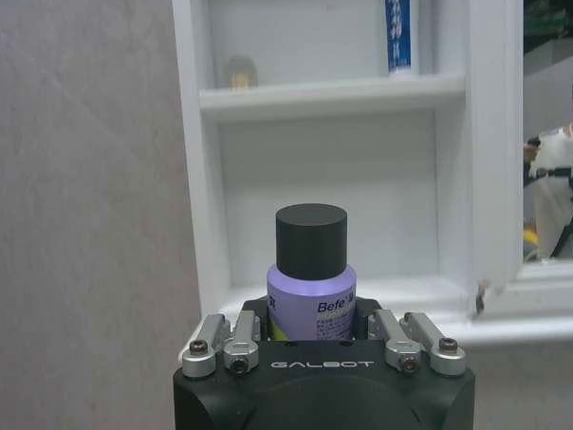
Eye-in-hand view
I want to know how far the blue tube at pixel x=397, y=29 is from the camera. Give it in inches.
16.2 in
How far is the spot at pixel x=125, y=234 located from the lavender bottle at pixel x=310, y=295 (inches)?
14.7 in
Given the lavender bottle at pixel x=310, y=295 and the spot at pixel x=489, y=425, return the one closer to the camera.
The lavender bottle at pixel x=310, y=295
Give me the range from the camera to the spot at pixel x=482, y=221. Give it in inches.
13.9 in
